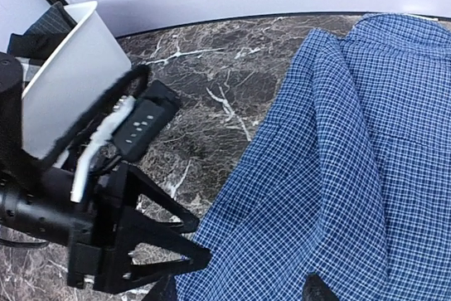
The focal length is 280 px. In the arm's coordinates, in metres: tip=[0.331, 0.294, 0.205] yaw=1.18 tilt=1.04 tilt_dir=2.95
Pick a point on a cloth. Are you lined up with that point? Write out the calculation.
Cloth: pixel (380, 174)
Where the gripper would land if lowered vertically: (304, 293)
Offset right in the picture ≈ 0.094 m
Offset up in the picture ≈ 0.111 m
Picture right, in the arm's axes = (cos(yaw), sin(yaw)) = (cos(1.18), sin(1.18)) = (0.381, 0.925)
Picture up, in the arm's axes = (-sin(yaw), cos(yaw)) = (-0.925, 0.381)
Move = offset right * picture right + offset up * picture up = 0.094 * (0.381, 0.925) + 0.111 * (-0.925, 0.381) = (-0.067, 0.129) m
New position = tip + move = (0.331, 0.294) + (-0.067, 0.129) = (0.264, 0.423) m
Length of the move = sqrt((-0.067)^2 + 0.129^2) = 0.145 m
Lined up (within 0.02 m)? 0.145 >= 0.02, so no
